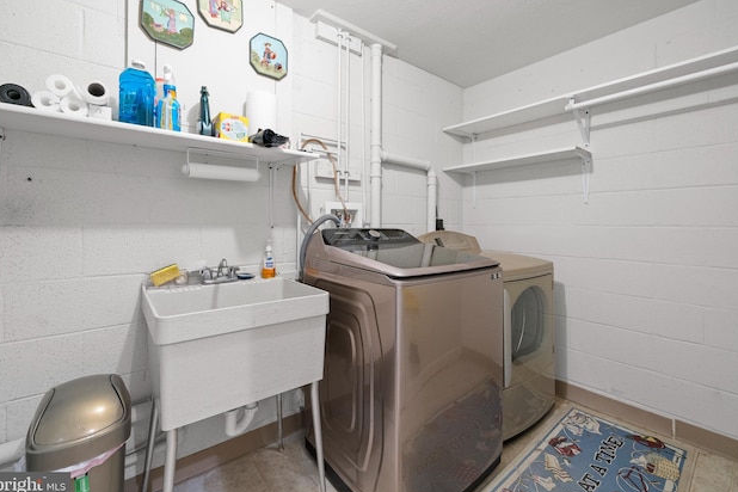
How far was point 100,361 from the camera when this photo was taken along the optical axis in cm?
131

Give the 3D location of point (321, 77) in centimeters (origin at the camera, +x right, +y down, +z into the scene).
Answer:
(-29, -104, 195)

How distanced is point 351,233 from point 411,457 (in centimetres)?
99

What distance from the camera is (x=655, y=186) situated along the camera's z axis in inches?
72.4

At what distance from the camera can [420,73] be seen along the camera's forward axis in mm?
2505

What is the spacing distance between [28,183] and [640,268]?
2.99m

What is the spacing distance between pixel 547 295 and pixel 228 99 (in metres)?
2.11

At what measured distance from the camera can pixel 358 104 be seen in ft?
7.00

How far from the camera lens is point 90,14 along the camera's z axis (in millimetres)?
1259

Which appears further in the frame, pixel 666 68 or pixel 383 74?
pixel 383 74

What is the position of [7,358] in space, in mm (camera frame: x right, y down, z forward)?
(-1297, 405, 1149)

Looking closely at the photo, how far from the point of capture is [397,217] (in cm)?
240

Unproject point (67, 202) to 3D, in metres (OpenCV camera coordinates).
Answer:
(-1.17, -0.17, 1.24)

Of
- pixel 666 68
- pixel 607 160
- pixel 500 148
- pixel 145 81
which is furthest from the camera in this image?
pixel 500 148

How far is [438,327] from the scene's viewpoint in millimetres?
1194

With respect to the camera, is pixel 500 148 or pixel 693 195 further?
pixel 500 148

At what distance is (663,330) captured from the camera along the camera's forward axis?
1.82m

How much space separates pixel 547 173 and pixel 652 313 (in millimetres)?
1088

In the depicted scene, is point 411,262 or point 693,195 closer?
point 411,262

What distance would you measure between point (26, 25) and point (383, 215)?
6.17 feet

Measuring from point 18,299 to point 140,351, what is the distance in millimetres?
447

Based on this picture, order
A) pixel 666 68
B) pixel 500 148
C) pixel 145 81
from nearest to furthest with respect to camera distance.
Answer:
pixel 145 81 → pixel 666 68 → pixel 500 148

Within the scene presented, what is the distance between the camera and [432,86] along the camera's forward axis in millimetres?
2591
